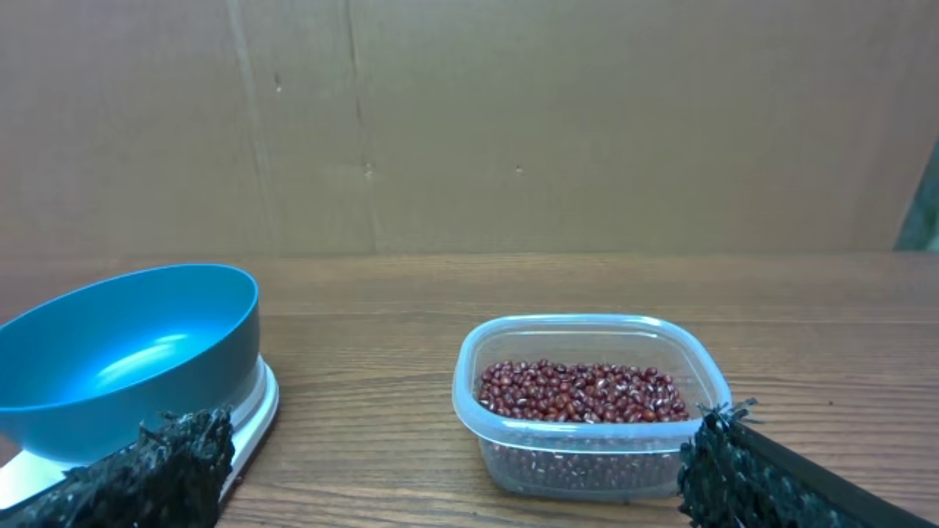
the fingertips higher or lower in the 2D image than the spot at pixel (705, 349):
lower
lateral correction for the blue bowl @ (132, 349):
left
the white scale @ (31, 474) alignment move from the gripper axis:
left: 28 cm and down: 18 cm
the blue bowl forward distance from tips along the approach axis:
24 cm
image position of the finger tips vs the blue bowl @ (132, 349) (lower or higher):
lower
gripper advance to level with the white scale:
14 cm
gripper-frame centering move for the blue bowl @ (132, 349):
left: 26 cm and down: 15 cm
